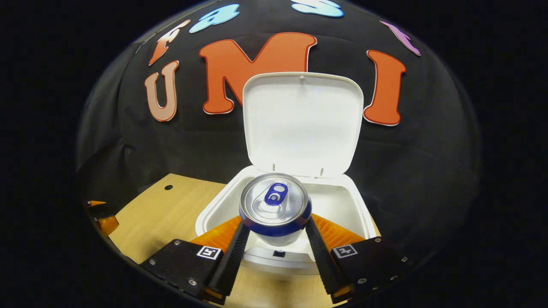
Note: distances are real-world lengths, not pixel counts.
[request] What's the spatial distance between the spot at pixel 298,154 and the spot at pixel 344,145?
[reply] about 83 mm
[request] How much distance lies between the spot at pixel 164,154 and the spot at pixel 249,59, point to point?
[reply] about 740 mm
[request] Is the spot at pixel 249,59 nearer the camera than the spot at pixel 164,154, or is it the reverse?
[reply] the spot at pixel 249,59
[request] What depth does the camera see the spot at pixel 204,105 at?
[reply] about 389 mm
[request] Which of the spot at pixel 211,137 and the spot at pixel 298,154 is at the front, depth-wise?
[reply] the spot at pixel 298,154
